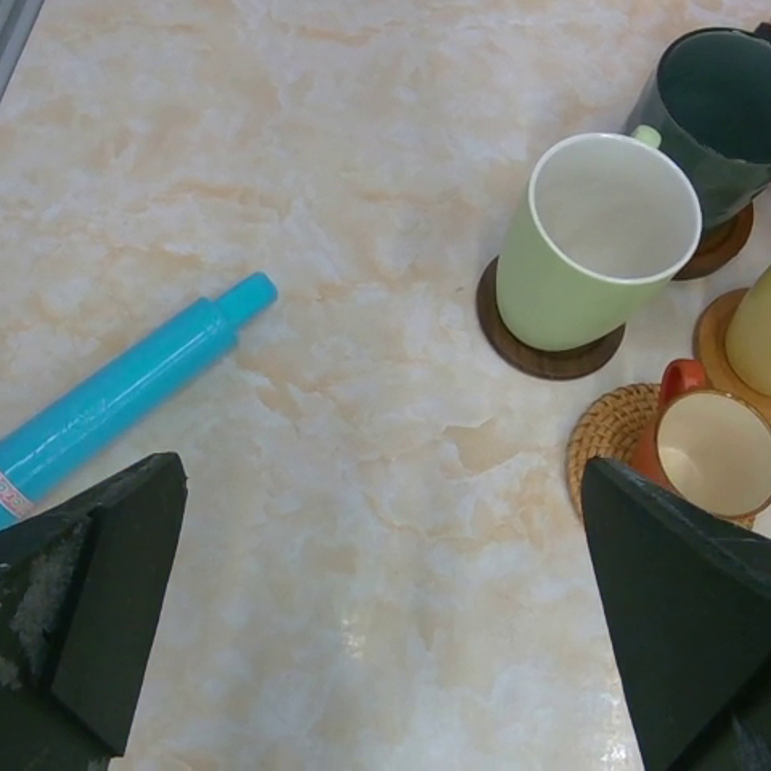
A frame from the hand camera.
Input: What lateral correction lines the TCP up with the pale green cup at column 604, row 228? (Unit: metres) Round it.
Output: The side offset from the fingertips to the pale green cup at column 604, row 228 works out to 0.12 metres to the right.
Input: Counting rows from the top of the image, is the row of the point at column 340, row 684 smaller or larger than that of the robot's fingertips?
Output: The row number is larger for the point at column 340, row 684.
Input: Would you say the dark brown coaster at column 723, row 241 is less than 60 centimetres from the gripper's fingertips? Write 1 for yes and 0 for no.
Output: 1
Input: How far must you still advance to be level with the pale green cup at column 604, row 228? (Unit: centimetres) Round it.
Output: The along-axis distance from the fingertips to the pale green cup at column 604, row 228 works out to 22 centimetres.
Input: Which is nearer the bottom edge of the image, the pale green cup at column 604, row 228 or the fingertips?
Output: The fingertips are closer to the bottom edge than the pale green cup at column 604, row 228.
